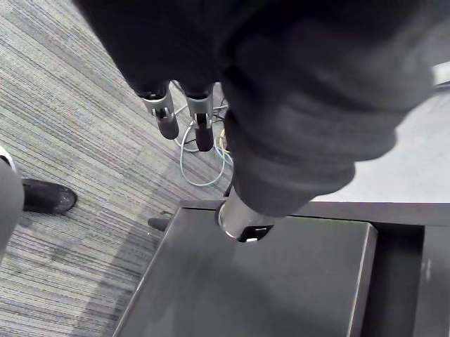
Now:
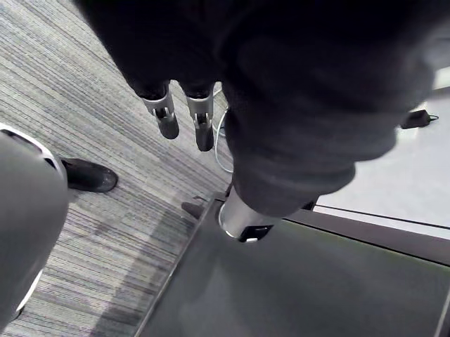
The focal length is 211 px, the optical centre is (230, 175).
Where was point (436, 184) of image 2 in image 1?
[375, 182]
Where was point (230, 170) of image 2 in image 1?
[198, 184]
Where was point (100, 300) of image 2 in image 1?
[60, 332]
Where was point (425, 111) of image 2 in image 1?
hidden
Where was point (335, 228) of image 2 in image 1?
hidden
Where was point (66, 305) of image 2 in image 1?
out of view
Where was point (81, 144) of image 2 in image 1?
[36, 163]
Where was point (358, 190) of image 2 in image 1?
hidden
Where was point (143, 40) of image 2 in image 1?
on the gripper
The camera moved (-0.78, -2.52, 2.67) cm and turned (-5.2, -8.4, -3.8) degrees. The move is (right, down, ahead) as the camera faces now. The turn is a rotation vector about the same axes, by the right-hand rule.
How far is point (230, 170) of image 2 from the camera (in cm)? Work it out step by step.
Match in image 1: (198, 184)
Lens distortion: small
Corrected for the turn = (198, 184) rotated by (5.2, 8.4, 3.8) degrees = (229, 164)
Disparity in y = 164 − 170 = -6 px, too small to triangulate
Estimated depth ≈ 69.8 cm
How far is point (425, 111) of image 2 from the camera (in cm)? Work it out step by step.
Match in image 1: hidden, so can't triangulate
Estimated depth ≈ 64.3 cm
